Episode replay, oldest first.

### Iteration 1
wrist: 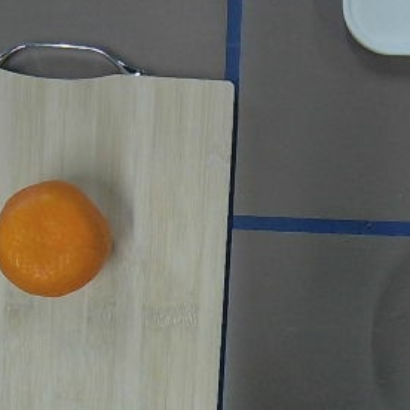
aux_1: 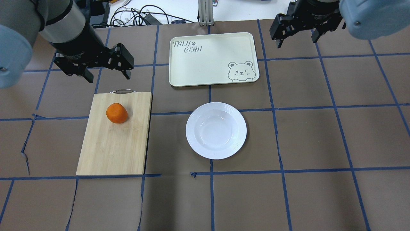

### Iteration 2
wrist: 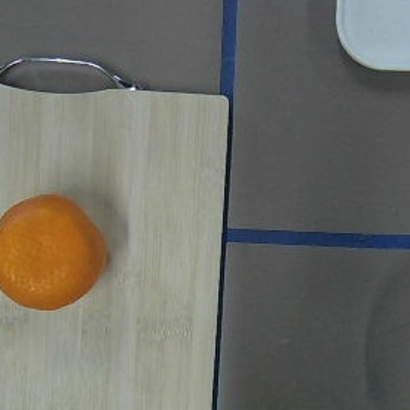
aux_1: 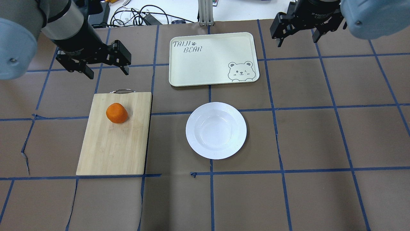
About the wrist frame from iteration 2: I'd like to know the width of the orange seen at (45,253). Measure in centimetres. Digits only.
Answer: 7.0
